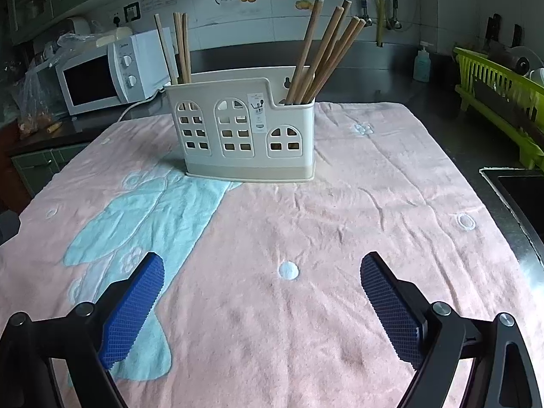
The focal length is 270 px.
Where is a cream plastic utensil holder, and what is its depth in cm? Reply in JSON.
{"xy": [235, 130], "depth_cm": 33.1}
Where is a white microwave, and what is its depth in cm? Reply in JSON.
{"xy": [123, 72], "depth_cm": 77.5}
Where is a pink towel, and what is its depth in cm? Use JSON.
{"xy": [278, 363], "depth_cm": 17.3}
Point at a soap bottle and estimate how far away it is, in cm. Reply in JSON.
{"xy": [422, 63], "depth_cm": 80.0}
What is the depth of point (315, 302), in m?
0.213
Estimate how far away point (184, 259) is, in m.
0.270
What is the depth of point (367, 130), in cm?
46.7
